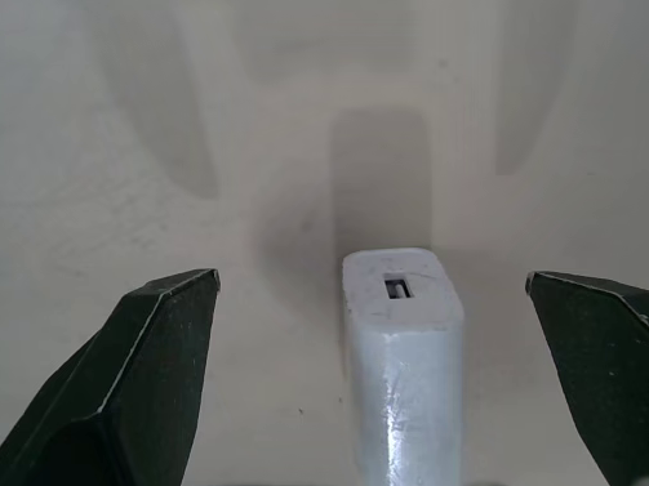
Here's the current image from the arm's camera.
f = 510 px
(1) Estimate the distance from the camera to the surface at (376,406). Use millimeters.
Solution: 104 millimeters.
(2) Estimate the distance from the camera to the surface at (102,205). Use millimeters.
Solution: 127 millimeters.
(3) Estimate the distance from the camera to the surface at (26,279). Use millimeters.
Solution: 134 millimeters.
